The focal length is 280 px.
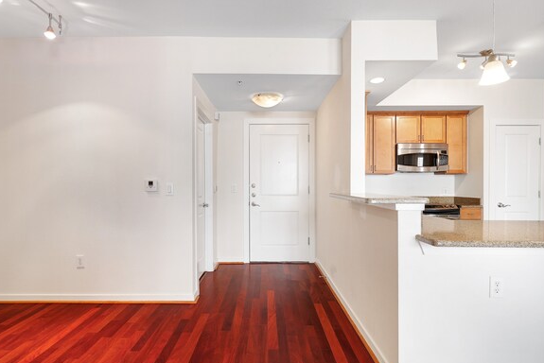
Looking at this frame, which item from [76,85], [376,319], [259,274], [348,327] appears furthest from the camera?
[259,274]

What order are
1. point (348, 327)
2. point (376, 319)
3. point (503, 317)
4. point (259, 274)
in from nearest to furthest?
point (503, 317) < point (376, 319) < point (348, 327) < point (259, 274)

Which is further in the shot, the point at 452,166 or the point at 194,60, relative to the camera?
the point at 452,166

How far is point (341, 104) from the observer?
2.78 meters

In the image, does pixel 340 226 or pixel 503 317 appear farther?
pixel 340 226

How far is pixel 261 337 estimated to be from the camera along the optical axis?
2.12 meters

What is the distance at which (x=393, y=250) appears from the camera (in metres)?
1.64

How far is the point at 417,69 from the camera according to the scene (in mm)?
2715

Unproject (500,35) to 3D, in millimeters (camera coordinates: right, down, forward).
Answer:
(2103, -1343, 2714)

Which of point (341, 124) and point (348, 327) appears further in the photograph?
point (341, 124)

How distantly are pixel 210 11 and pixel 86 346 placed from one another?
2.72 meters

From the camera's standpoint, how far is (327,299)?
9.32ft

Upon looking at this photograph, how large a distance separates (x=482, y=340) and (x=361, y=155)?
1.49m

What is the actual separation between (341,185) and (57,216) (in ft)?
9.10

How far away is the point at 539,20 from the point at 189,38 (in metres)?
3.05

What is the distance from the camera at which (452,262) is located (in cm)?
156

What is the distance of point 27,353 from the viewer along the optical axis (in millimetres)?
1881

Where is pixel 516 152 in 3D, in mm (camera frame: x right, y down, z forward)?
(3207, -377, 3864)

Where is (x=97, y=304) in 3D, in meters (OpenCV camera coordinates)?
(-1.68, 1.19, 2.65)

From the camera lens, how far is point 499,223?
196 cm

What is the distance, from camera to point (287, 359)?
185 cm

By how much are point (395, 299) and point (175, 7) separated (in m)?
2.58

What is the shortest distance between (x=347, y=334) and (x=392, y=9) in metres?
2.58
